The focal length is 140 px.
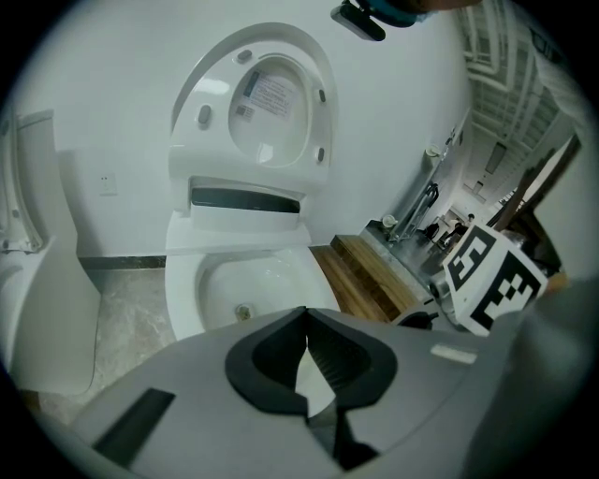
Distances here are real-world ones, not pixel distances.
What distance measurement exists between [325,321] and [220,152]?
0.33m

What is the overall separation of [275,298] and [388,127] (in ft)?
3.52

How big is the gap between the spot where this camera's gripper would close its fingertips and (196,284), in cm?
26.8

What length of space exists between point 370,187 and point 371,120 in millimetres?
466

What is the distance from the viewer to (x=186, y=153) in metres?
0.20

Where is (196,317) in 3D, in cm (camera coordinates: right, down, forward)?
(-18.3, 13.9, 19.5)

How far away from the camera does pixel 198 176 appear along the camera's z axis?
0.807ft

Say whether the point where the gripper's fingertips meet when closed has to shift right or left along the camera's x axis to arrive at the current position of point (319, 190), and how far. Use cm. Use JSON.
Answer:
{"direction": "right", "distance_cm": 5.2}

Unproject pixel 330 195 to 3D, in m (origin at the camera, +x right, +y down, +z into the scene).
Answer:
(0.180, -0.260, 0.813)

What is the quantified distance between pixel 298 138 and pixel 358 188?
670 millimetres

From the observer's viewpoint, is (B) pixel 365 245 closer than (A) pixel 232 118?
No

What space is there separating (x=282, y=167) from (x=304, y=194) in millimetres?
119

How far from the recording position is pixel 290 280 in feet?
1.51

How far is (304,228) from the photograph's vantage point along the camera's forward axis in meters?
0.50

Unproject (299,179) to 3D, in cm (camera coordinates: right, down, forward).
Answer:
(-0.2, -16.3, 36.9)

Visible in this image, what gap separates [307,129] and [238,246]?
36.9 centimetres

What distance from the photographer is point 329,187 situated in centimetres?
77.1

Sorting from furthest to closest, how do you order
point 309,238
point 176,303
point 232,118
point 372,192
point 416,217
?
point 416,217, point 372,192, point 309,238, point 232,118, point 176,303

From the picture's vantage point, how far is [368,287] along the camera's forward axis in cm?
92.7

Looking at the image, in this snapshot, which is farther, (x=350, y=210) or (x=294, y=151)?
(x=350, y=210)

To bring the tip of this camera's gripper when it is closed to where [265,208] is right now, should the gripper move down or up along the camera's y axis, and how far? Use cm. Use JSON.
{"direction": "up", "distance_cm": 13.5}

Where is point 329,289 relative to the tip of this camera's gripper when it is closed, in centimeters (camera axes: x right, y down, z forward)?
(7.5, 9.2, 27.2)

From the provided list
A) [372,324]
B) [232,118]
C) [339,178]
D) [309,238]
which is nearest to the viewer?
[372,324]

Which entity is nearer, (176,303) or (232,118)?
(176,303)

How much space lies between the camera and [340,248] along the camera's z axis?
1111mm

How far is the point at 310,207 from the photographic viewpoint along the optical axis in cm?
46.3

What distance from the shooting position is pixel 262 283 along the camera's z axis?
482 mm
